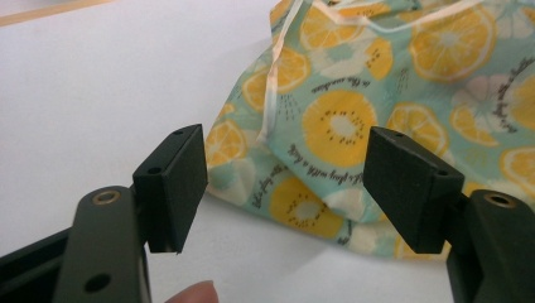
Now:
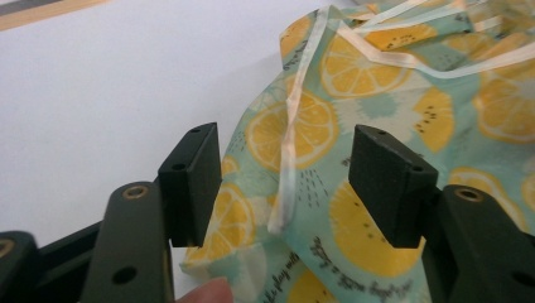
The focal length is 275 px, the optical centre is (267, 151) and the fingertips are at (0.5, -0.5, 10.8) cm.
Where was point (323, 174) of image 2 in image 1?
[298, 98]
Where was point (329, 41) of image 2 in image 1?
[306, 11]
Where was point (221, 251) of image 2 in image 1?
[219, 161]
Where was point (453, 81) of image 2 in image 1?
[393, 33]
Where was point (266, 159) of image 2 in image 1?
[257, 104]
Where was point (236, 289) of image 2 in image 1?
[230, 192]
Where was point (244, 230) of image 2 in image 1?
[238, 148]
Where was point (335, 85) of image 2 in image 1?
[310, 42]
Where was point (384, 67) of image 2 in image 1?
[346, 27]
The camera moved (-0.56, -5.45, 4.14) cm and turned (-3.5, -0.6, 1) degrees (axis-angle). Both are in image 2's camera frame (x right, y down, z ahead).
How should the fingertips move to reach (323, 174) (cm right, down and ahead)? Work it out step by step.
Same point in image 1: (298, 98)
Lens distortion: small
With the camera's turn undone = (298, 98) rotated by (3.5, 0.6, -1) degrees = (300, 80)
Shift in y = 80 - 174 = -94 px
Pixels from centre = 80 - 151 = -71 px
Depth = (focal length · move down - pixels from centre · move ahead) / shift = (275 · (-5.45) - (-71) · 4.14) / (-94) = (-1498.75 - (-293.94)) / (-94) = -1204.81 / (-94) = 12.8 cm
Right of the camera = (x - centre x) · depth / focal length = (323 - 267) · 12.8 / 275 = 2.6 cm
Down from the camera = (y - centre y) · depth / focal length = (174 - 151) · 12.8 / 275 = 1.1 cm
Offset = (right, down, depth) - fingertips = (2.6, 1.1, 12.8) - (0.5, -0.5, 10.8) = (2.1, 1.6, 2.0) cm
Is that point where the fingertips would close? no
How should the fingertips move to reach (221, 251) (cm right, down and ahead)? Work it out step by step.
Same point in image 1: (219, 161)
Lens distortion: small
With the camera's turn undone = (219, 161) rotated by (3.5, 0.6, -1) degrees = (222, 145)
Shift in y = 145 - 251 = -106 px
Pixels from centre = 145 - 151 = -6 px
Depth = (focal length · move down - pixels from centre · move ahead) / shift = (275 · (-5.45) - (-6) · 4.14) / (-106) = (-1498.75 - (-24.84)) / (-106) = -1473.91 / (-106) = 13.9 cm
Right of the camera = (x - centre x) · depth / focal length = (221 - 267) · 13.9 / 275 = -2.3 cm
Down from the camera = (y - centre y) · depth / focal length = (251 - 151) · 13.9 / 275 = 5.1 cm
Offset = (right, down, depth) - fingertips = (-2.3, 5.1, 13.9) - (0.5, -0.5, 10.8) = (-2.8, 5.6, 3.1) cm
Is that point where the fingertips would close? no
